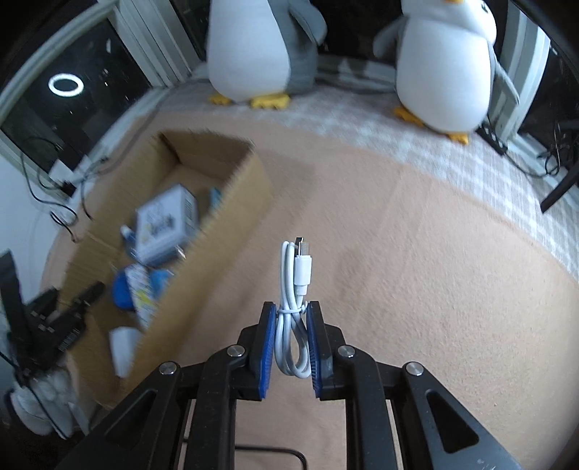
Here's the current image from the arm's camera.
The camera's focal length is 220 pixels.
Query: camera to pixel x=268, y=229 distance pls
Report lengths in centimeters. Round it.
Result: Around 20 centimeters.
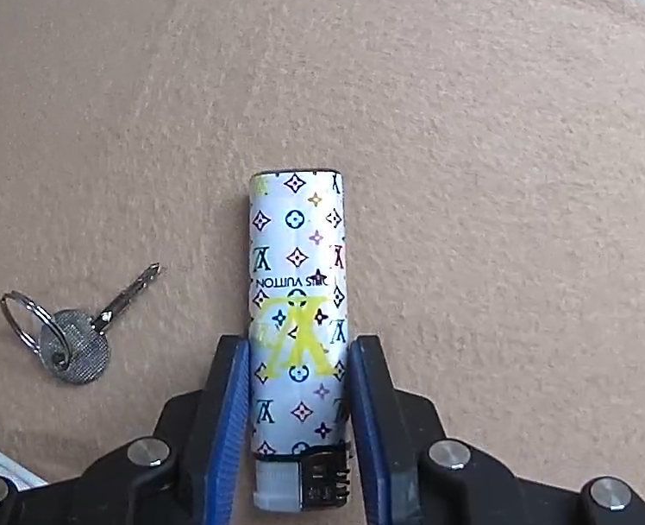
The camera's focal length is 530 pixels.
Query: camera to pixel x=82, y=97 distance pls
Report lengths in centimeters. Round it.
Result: Around 15 centimeters.
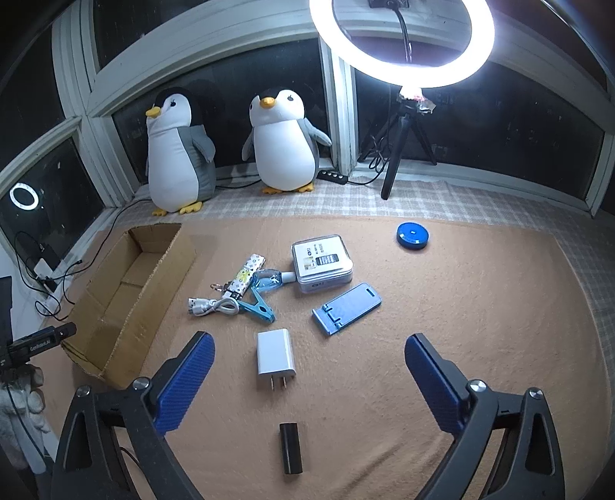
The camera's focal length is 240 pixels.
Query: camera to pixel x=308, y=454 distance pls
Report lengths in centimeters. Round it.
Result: Around 17 centimeters.
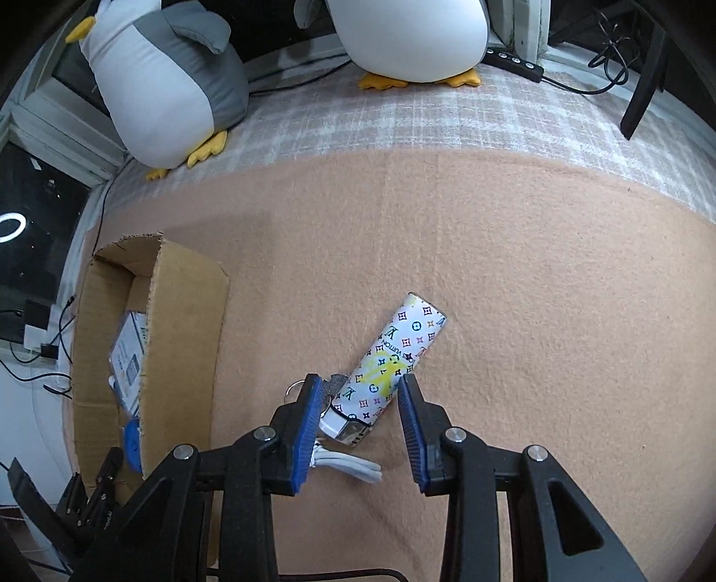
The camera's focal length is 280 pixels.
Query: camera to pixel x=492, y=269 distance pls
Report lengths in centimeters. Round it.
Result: Around 13 centimeters.
